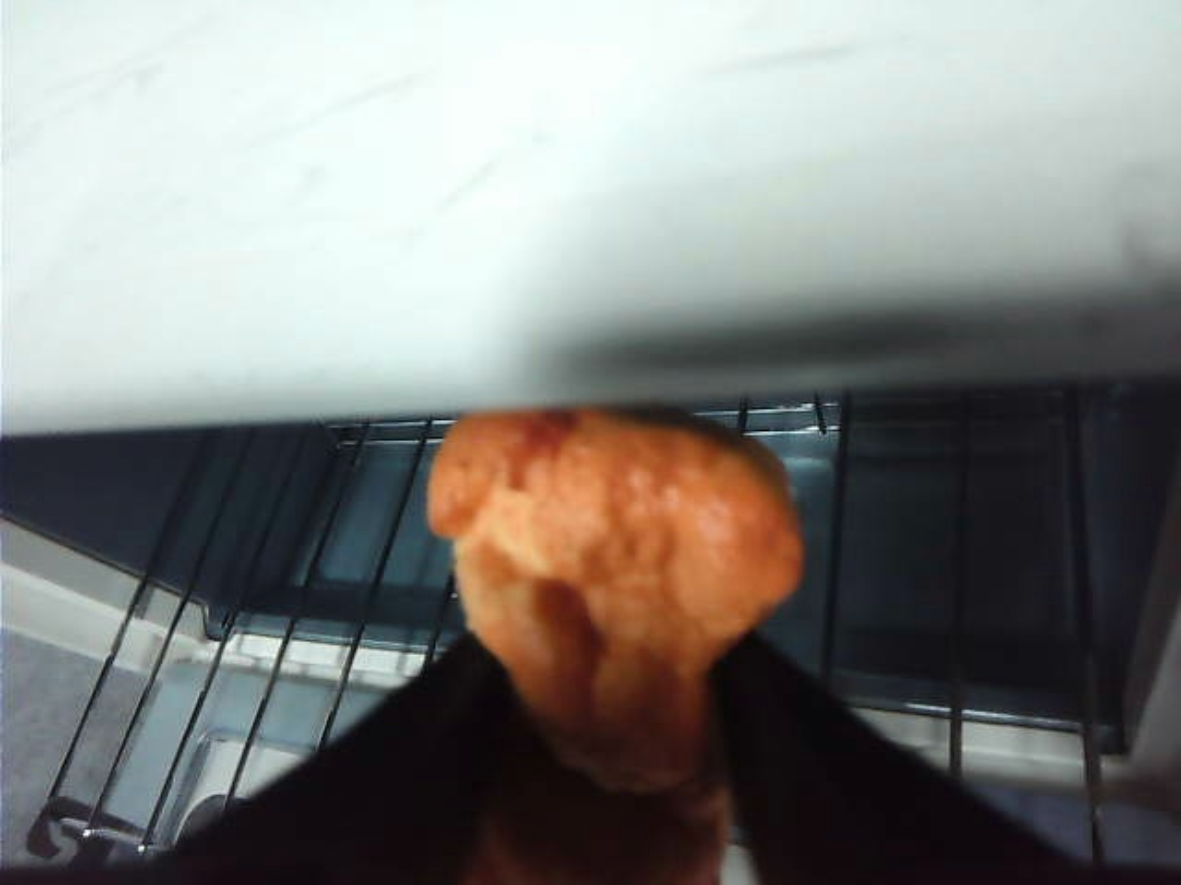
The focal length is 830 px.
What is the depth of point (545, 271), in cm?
6.6
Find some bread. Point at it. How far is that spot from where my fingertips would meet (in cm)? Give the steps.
Where the fingertips would meet: pixel (612, 639), depth ≈ 12.3 cm
Bread: pixel (630, 539), depth ≈ 9.5 cm
Ahead = object depth - fingertip depth = 9.5 - 12.3 = -2.8 cm
Right of the fingertips ≈ 0.2 cm
Down from the fingertips ≈ -1.8 cm
Distance = √(ahead² + right² + down²) = √((-2.8)² + 0.2² + (-1.8)²) = 3.3 cm
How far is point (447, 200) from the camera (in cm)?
6.6
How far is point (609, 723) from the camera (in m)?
0.099
